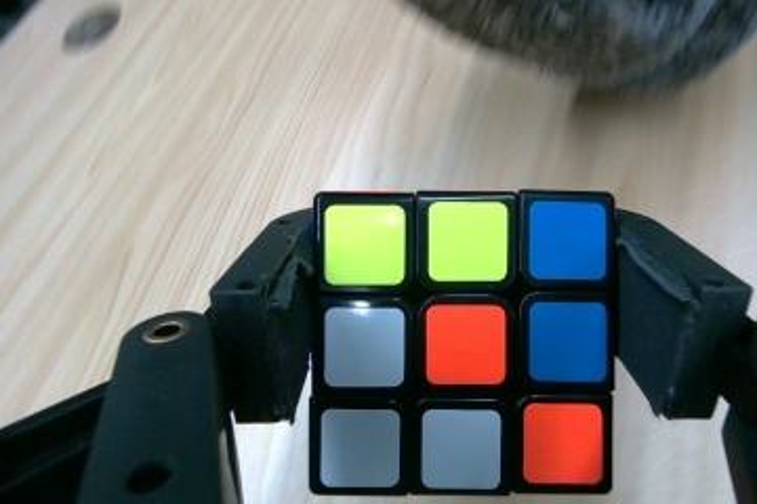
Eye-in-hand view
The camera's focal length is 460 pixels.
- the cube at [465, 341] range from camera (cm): 9.1
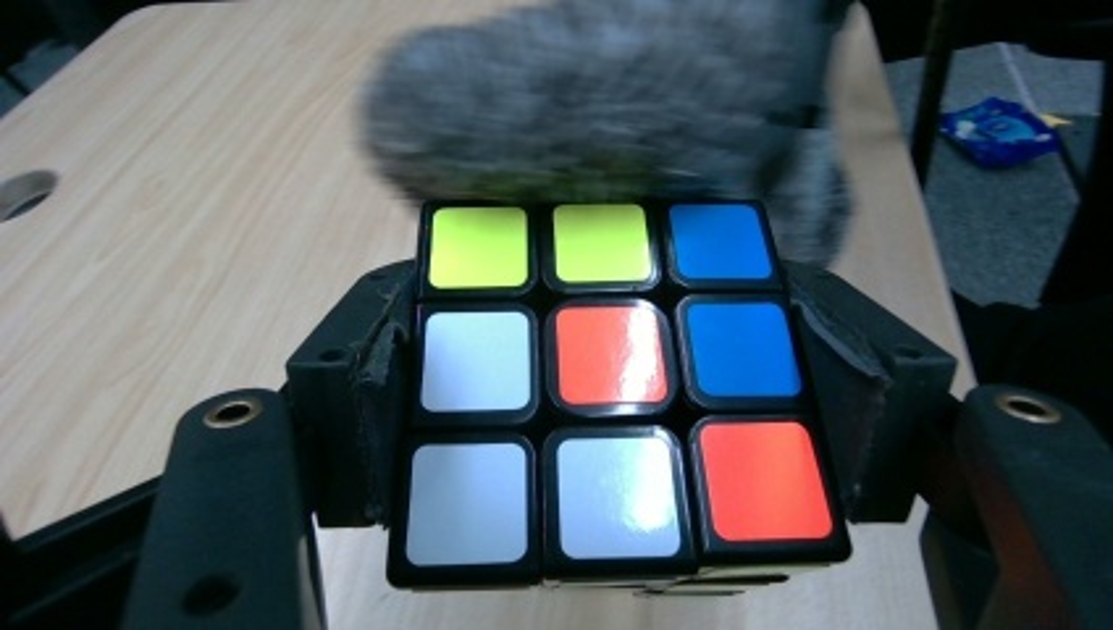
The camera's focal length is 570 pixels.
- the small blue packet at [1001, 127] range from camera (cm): 125.4
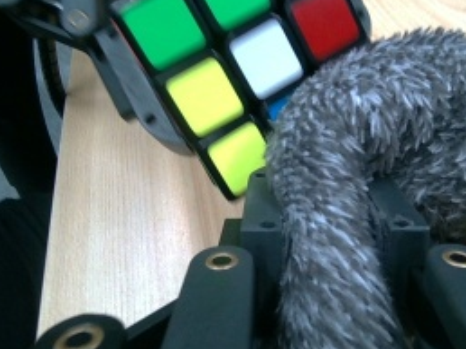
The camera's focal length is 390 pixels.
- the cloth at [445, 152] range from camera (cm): 7.9
